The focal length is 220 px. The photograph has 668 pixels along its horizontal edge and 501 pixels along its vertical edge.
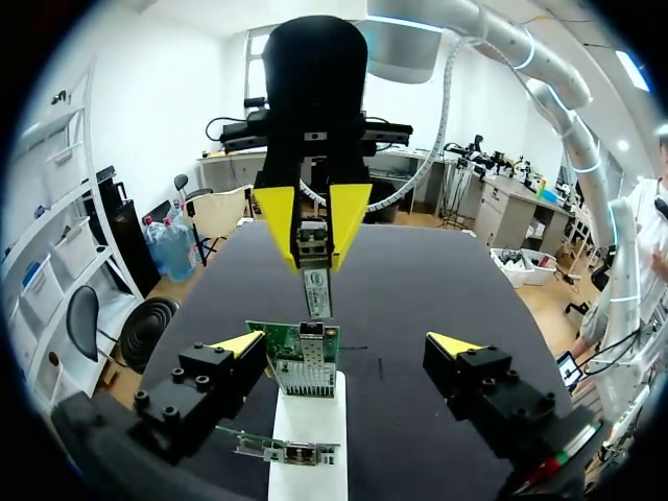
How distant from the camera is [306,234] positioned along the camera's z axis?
0.312 feet

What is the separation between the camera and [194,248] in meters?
1.479

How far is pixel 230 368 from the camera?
6.8 centimetres

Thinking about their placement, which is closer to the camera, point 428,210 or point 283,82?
point 283,82

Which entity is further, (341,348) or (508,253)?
(508,253)

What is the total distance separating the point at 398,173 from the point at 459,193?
2.547 feet

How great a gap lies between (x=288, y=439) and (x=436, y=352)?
0.201 m

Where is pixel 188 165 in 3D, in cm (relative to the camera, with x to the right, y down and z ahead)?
(-183.1, -105.7, 194.5)

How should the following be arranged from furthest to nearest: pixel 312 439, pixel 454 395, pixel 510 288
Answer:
1. pixel 510 288
2. pixel 312 439
3. pixel 454 395

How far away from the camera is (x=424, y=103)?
7.110 feet

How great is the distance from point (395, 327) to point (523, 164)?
9.858 feet

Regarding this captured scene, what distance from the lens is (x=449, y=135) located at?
2306mm

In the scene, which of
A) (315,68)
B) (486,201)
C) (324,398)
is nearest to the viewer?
(315,68)

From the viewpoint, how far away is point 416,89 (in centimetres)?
207.0

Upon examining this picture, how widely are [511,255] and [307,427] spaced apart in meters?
2.052

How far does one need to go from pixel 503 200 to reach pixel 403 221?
1.188 meters

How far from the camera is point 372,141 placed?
14.6cm

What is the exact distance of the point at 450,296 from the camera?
0.373m

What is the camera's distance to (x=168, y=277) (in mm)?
1399

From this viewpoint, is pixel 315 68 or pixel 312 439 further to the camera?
pixel 312 439

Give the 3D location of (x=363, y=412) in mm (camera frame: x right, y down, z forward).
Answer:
(23, 184, 208)

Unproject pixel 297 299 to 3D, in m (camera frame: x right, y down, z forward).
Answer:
(-0.077, 0.073, 0.356)

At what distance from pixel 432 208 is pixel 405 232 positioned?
96.01 inches
